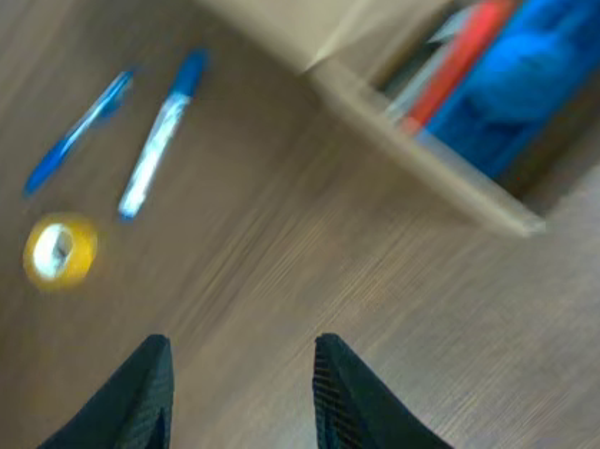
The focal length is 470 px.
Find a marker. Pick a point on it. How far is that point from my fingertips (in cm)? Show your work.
Where the fingertips would meet: pixel (244, 357), depth ≈ 9.5 cm
Marker: pixel (195, 63), depth ≈ 35.9 cm
Ahead = object depth - fingertip depth = 35.9 - 9.5 = 26.4 cm
Right of the fingertips ≈ -4.0 cm
Down from the fingertips ≈ -13.4 cm
Straight-line distance = √(ahead² + right² + down²) = √(26.4² + (-4.0)² + (-13.4)²) = 29.9 cm
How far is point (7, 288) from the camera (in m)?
0.422
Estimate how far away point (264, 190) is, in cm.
35.2
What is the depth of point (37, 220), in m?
0.413
